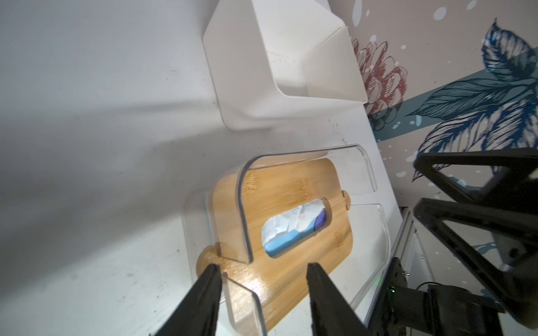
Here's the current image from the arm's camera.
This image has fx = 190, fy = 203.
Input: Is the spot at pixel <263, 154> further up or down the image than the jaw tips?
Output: up
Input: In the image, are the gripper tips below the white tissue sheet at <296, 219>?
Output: yes
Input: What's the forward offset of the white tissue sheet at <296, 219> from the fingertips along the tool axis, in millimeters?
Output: around 78 mm
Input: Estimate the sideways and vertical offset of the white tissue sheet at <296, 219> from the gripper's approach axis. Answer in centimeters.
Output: 2.9 cm right and 4.0 cm down
